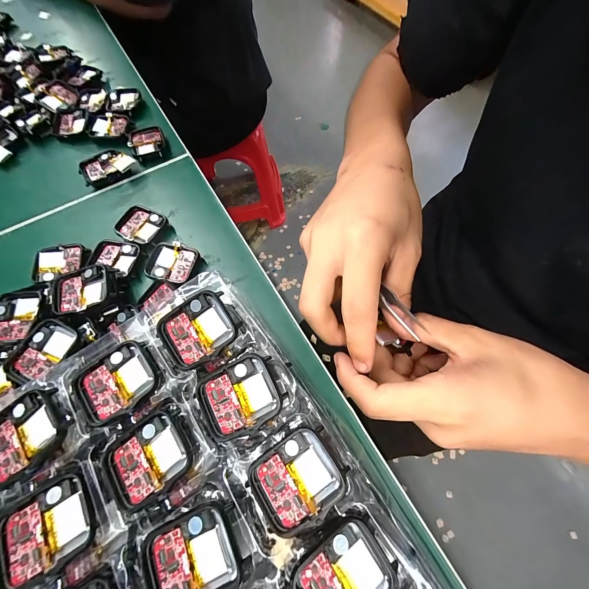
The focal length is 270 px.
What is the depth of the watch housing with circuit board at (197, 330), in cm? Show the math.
Opposite edges: (167, 349), (227, 311)
True size ≈ 4.3 cm
Apparent size = √((227 - 167)² + (349 - 311)²) = 71 px
Distance from the camera = focal length × true size / apparent size = 270 × 4.3 / 71 = 16.4 cm
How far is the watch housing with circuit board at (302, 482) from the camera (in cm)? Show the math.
Opposite edges: (263, 454), (311, 527)
True size ≈ 4.4 cm
Apparent size = √((311 - 263)² + (527 - 454)²) = 87 px
Distance from the camera = focal length × true size / apparent size = 270 × 4.4 / 87 = 13.7 cm
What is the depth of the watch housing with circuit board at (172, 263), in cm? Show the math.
Opposite edges: (151, 253), (192, 271)
True size ≈ 4.1 cm
Apparent size = √((192 - 151)² + (271 - 253)²) = 45 px
Distance from the camera = focal length × true size / apparent size = 270 × 4.1 / 45 = 24.6 cm
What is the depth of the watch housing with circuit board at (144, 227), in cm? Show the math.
Opposite edges: (151, 210), (125, 241)
True size ≈ 3.9 cm
Apparent size = √((151 - 125)² + (241 - 210)²) = 40 px
Distance from the camera = focal length × true size / apparent size = 270 × 3.9 / 40 = 26.3 cm
